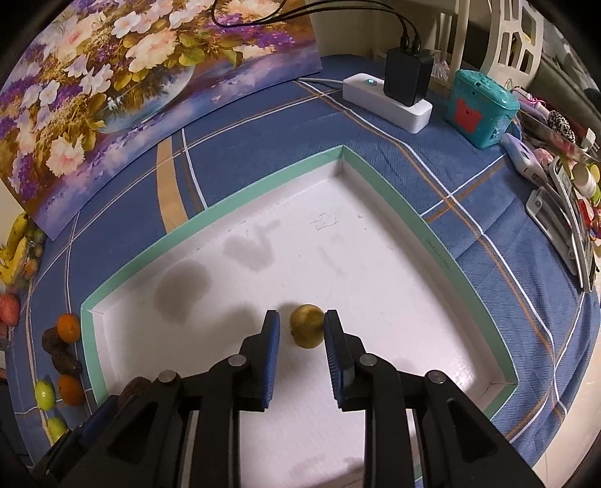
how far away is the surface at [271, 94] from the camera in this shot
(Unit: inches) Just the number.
10.8

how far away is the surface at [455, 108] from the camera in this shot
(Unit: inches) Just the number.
7.5

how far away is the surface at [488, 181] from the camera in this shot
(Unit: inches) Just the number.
6.8

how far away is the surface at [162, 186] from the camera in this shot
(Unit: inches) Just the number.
8.4

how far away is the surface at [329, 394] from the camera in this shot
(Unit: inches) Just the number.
4.9

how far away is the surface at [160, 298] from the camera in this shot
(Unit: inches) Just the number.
6.5

